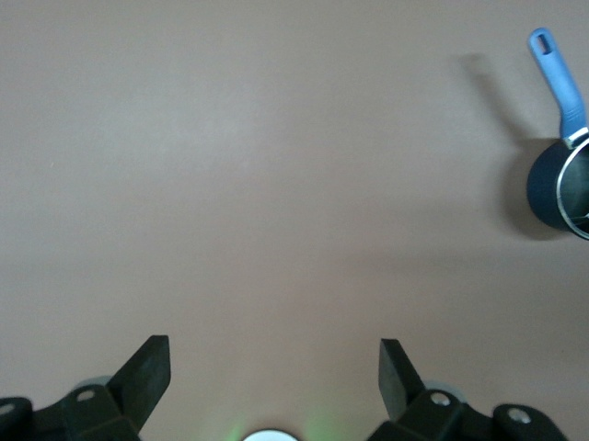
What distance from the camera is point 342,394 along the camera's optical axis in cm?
68.7

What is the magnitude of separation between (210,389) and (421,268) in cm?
46.8

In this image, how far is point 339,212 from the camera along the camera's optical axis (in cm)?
63.1

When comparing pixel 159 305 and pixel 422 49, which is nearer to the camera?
pixel 422 49

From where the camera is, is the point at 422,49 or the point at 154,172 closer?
the point at 422,49

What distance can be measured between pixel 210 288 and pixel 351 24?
0.519m

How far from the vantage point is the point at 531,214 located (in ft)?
2.027

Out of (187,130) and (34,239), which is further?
(34,239)

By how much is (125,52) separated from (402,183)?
20.64 inches

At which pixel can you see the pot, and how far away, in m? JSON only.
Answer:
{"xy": [552, 184], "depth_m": 0.534}

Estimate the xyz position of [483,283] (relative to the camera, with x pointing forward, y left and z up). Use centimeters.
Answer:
(64.1, -33.7, -10.7)

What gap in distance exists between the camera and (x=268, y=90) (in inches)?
23.70

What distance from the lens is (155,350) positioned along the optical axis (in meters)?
0.136

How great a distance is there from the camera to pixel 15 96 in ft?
2.036

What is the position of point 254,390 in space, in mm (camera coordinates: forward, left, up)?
(693, 84, -324)

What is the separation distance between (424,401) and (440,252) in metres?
0.573

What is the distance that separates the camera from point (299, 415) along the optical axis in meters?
0.698

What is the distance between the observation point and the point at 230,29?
58.9 centimetres
